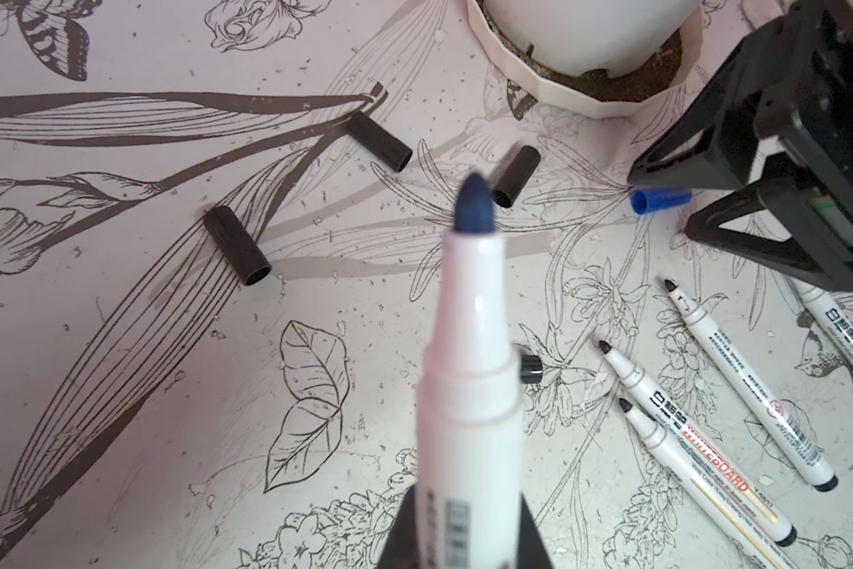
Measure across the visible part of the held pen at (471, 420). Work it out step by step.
Physical size: about 1.3 cm
Opposite edges: (416, 419), (522, 421)
Apparent size = sqrt((522 - 416)^2 + (421 - 419)^2) = 106 px
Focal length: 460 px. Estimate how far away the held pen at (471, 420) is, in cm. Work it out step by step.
Distance = focal length * physical size / apparent size = 460 * 1.3 / 106 = 5.6 cm
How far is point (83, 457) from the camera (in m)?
0.177
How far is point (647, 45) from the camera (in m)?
0.269
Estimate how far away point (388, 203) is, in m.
0.237
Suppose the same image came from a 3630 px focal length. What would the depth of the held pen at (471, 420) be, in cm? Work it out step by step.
Distance = focal length * physical size / apparent size = 3630 * 1.3 / 106 = 44.5 cm
